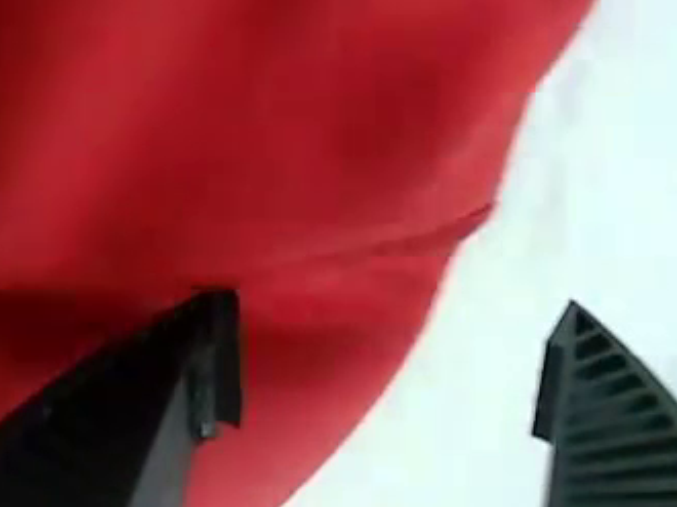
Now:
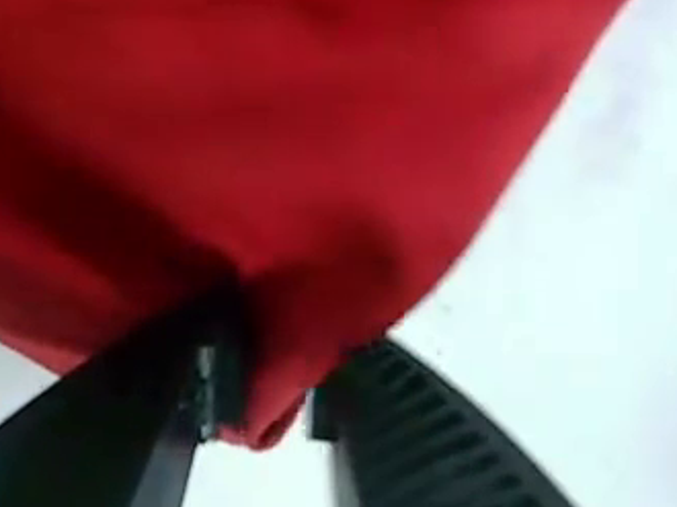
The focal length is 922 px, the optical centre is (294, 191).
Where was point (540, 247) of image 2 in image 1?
[467, 319]
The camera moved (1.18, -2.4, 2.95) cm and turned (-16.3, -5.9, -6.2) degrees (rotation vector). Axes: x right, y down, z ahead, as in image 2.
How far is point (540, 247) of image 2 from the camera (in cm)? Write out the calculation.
In image 1: (467, 319)
Lens distortion: small
Corrected for the turn = (467, 319) rotated by (16.3, 5.9, 6.2) degrees = (567, 79)
Shift in y = 79 - 247 = -168 px
Pixels from centre = 79 - 191 = -112 px
Depth = (focal length * move down - pixels from centre * move ahead) / shift = (922 * (-2.4) - (-112) * 2.95) / (-168) = (-2212.8 - (-330.4)) / (-168) = -1882.4 / (-168) = 11.2 cm
